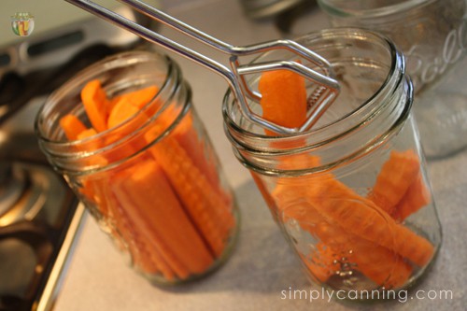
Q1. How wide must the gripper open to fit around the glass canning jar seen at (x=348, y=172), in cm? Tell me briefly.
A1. I'd estimate 7.5 cm.

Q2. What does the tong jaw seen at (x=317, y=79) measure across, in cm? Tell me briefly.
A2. Approximately 4.0 cm.

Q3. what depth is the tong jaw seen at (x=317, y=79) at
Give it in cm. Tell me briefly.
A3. It's roughly 37.8 cm from the lens.

